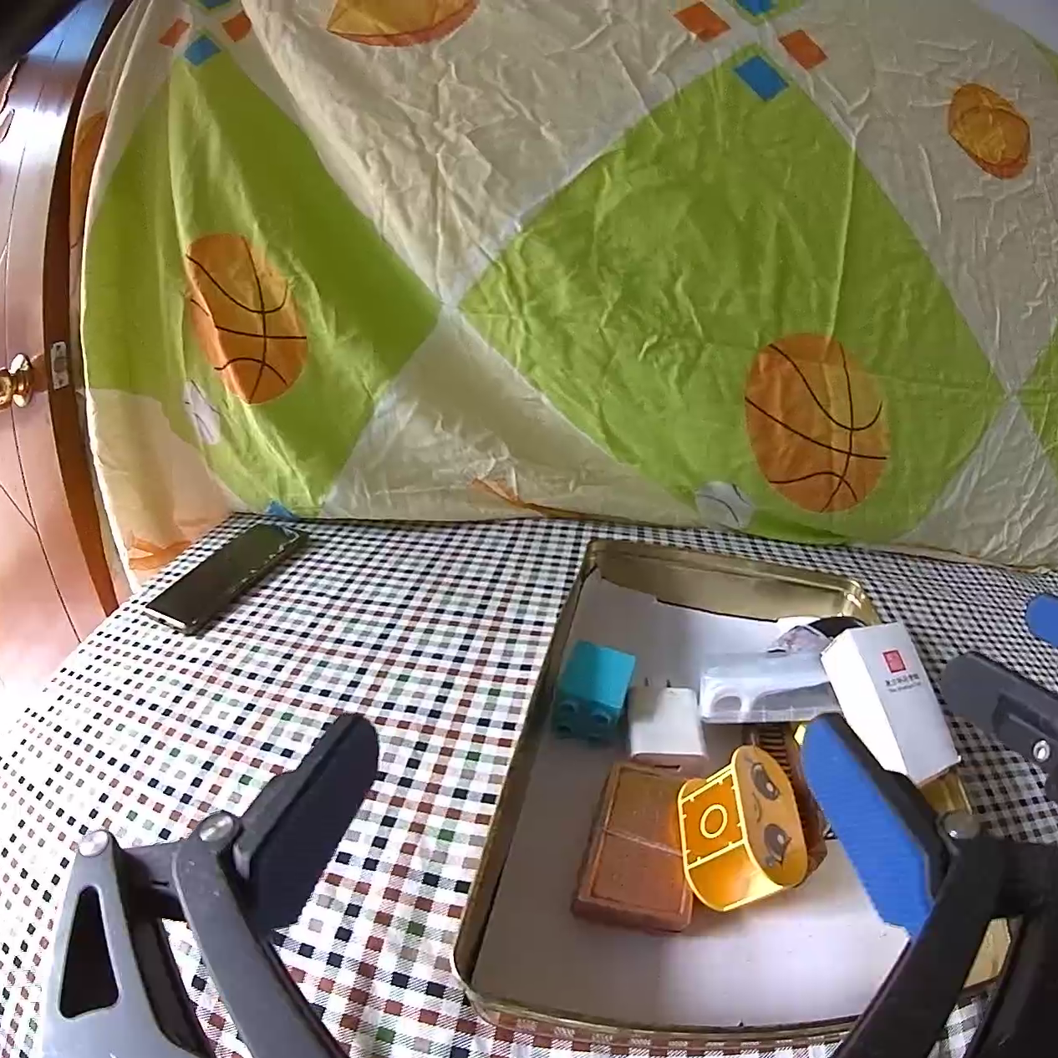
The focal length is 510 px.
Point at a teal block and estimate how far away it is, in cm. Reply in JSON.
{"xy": [595, 689], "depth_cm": 23.6}
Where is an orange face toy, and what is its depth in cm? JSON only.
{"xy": [740, 828], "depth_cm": 15.1}
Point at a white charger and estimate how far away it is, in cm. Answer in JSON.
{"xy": [664, 720], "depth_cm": 23.6}
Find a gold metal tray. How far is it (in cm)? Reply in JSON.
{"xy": [520, 753], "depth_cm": 19.8}
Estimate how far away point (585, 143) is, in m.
0.28
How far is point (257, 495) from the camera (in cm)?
42.1
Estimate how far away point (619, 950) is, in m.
0.15
